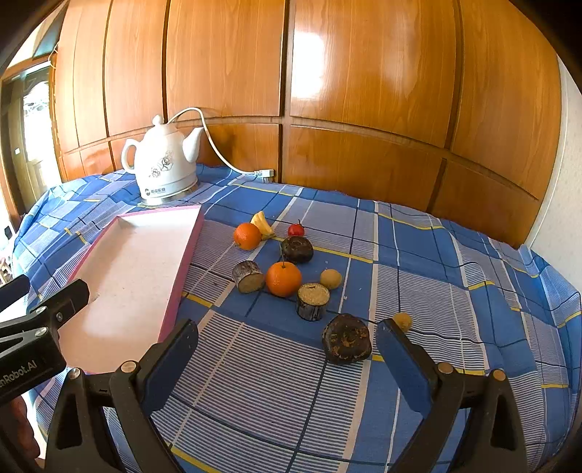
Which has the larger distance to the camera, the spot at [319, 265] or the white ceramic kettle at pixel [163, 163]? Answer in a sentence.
From the camera's viewpoint, the farther of the spot at [319, 265] and the white ceramic kettle at pixel [163, 163] is the white ceramic kettle at pixel [163, 163].

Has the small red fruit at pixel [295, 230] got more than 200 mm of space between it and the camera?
Yep

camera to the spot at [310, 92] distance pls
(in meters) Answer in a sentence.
The camera sees the spot at [310, 92] at a depth of 0.392 m.

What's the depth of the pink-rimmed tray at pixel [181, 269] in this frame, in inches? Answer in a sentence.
Seen from the camera, the pink-rimmed tray at pixel [181, 269] lies at a depth of 9.6 in.

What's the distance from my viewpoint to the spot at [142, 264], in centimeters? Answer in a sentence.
From the viewpoint of this photo, the spot at [142, 264] is 27.6 cm away.

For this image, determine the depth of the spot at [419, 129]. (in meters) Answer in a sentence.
The distance from the camera to the spot at [419, 129] is 0.365 m.

